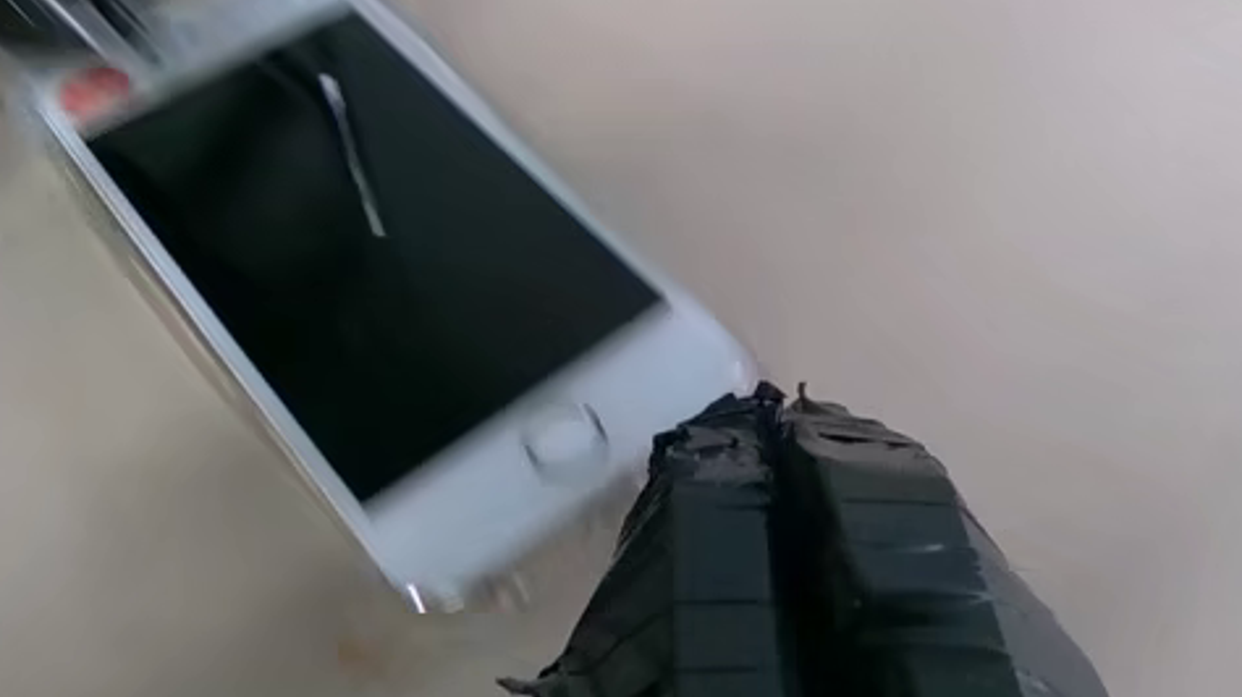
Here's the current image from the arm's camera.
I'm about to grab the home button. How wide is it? Around 0.010 m
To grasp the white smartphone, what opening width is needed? Around 0.055 m
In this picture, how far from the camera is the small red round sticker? Around 0.158 m
